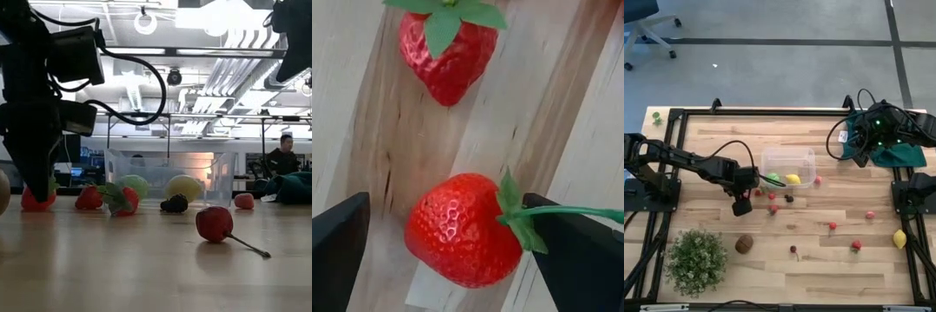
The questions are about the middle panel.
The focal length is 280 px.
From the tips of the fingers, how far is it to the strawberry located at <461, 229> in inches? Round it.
around 1 inch
